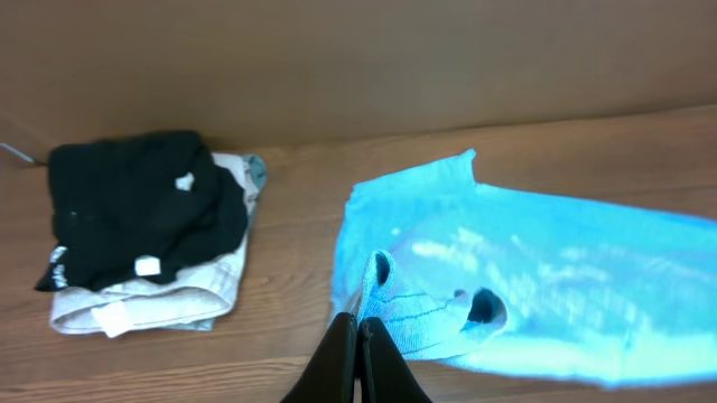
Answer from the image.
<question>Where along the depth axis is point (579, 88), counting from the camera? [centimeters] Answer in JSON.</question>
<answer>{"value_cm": 64.3}</answer>
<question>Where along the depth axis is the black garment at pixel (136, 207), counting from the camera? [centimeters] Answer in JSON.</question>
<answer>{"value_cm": 47.6}</answer>
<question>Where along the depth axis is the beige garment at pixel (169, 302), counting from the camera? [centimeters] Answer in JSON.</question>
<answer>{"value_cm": 50.3}</answer>
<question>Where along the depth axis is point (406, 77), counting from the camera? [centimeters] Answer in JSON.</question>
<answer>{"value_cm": 56.0}</answer>
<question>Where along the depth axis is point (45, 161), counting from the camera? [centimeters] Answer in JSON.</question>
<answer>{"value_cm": 65.0}</answer>
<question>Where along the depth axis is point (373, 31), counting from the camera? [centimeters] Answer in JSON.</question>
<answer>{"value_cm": 47.0}</answer>
